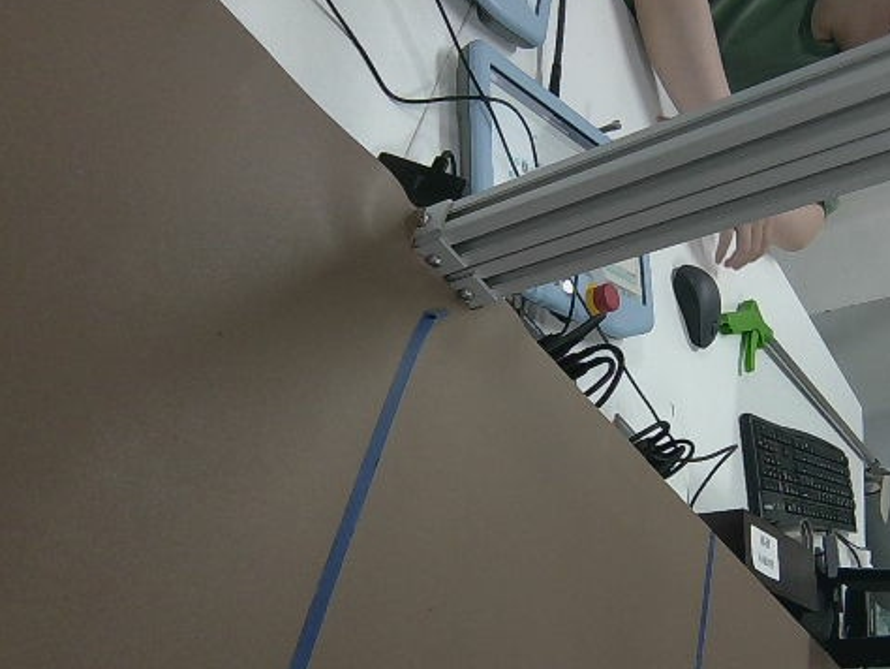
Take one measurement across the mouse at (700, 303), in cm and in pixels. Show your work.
Actual size ≈ 10.1 cm
Opposite edges: (688, 265), (712, 340)
Size in pixels = sqrt((712 - 688)^2 + (340 - 265)^2) = 79 px
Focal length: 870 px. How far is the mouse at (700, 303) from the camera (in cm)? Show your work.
Depth = focal length * actual size / size in pixels = 870 * 10.1 / 79 = 111.2 cm
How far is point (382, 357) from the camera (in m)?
0.491
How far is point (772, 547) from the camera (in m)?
1.024
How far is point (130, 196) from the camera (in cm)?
38.1
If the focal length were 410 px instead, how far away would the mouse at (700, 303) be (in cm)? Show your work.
Depth = focal length * actual size / size in pixels = 410 * 10.1 / 79 = 52.4 cm
